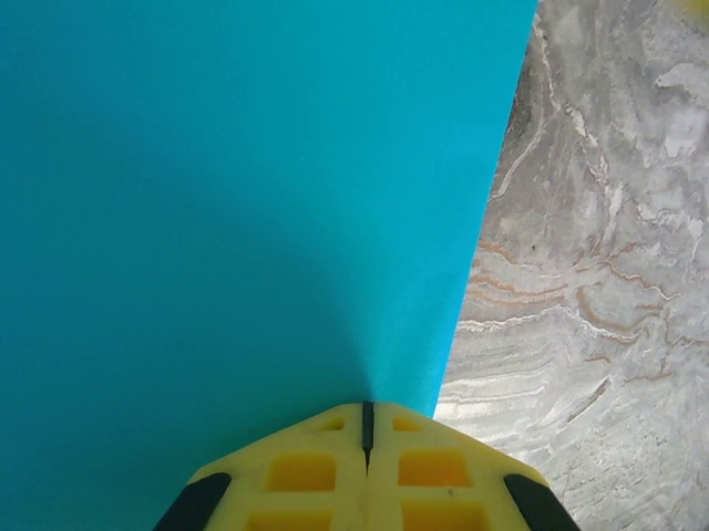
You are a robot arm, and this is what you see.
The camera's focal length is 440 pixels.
Q1. Distance of the paper at pixel (x=244, y=199) relative to the spot at pixel (x=499, y=302) (cm)? Return JSON.
A1. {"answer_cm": 7.0}

Q2. Tell me how far it is between the spot at pixel (x=70, y=336) and the spot at pixel (x=218, y=159). Give it in cm. Return JSON.
A2. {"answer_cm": 3.2}

Q3. Which one is more in the foreground, the paper at pixel (x=244, y=199) or the spot at pixel (x=616, y=513)? Return JSON.
A3. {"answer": "paper at pixel (x=244, y=199)"}

Q4. Estimate how far from the lens the spot at pixel (x=587, y=84) is. Give it in cm. Return JSON.
A4. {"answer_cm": 10.3}

Q5. Work out how far the spot at pixel (x=499, y=302) is from the camera's viewpoint. Give it in cm. Return JSON.
A5. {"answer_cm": 10.8}

Q6. Checking: how far is the spot at pixel (x=218, y=159) from my camera right now (cm)? Return JSON.
A6. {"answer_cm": 6.2}

